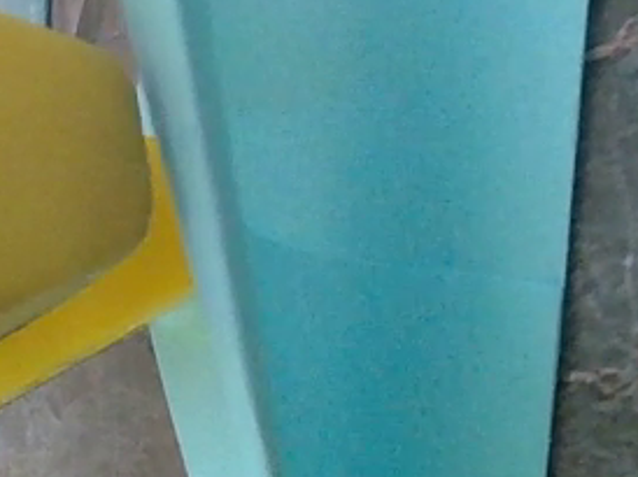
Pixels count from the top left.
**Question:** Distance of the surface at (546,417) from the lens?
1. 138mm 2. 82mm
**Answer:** 2

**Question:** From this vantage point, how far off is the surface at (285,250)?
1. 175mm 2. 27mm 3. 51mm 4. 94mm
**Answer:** 4

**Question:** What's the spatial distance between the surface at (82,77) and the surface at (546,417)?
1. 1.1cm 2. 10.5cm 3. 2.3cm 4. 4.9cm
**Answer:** 4

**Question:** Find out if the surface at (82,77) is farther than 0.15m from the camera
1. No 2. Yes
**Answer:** 1

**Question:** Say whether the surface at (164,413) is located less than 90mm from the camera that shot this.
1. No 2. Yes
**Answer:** 1

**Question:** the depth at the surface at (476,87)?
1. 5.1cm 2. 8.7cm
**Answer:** 2

